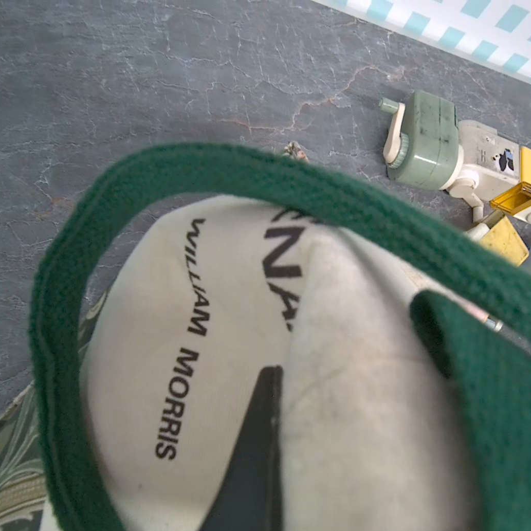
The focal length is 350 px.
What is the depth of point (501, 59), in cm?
52.0
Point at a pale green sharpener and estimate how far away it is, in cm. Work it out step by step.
Position in the image: (427, 159)
Endpoints: (416, 187), (443, 99)
Size in the image = sqrt((443 - 416)^2 + (187 - 99)^2) = 92 px
Actual size ≈ 10.1 cm
Depth = focal length * actual size / size in the image = 350 * 10.1 / 92 = 38.4 cm
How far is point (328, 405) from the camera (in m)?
0.073
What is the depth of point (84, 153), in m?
0.315
